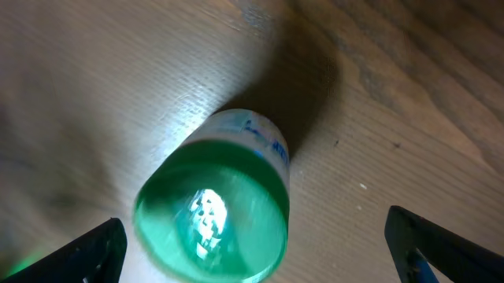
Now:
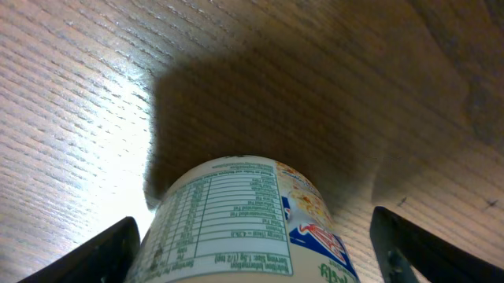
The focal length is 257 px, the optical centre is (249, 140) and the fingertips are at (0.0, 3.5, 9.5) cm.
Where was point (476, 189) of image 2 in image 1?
[383, 134]
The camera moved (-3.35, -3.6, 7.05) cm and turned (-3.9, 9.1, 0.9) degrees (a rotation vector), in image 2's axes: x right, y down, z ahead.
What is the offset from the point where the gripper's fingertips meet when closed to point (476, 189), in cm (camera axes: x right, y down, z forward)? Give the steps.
Same point in image 1: (383, 134)
Lens distortion: small
Without the rotation = (383, 134) rotated by (3.9, -9.1, -0.9) degrees = (335, 116)
Disparity in x = 335 − 476 = -141 px
Pixels from centre = 335 − 249 = 86 px
Depth = (focal length × move right − pixels from centre × move ahead) ÷ disparity = (257 × (-3.35) − 86 × 7.05) ÷ (-141) = (-860.95 − 606.3) ÷ (-141) = -1467.25 ÷ (-141) = 10.4 cm
Right of the camera = (x − centre x) × depth ÷ focal length = (476 − 249) × 10.4 ÷ 257 = 9.2 cm
Down from the camera = (y − centre y) × depth ÷ focal length = (189 − 140) × 10.4 ÷ 257 = 2.0 cm
Offset = (right, down, depth) − fingertips = (9.2, 2.0, 10.4) − (0.0, 3.5, 9.5) = (9.2, -1.5, 0.9) cm
If I closed now, would that point be between the fingertips? no
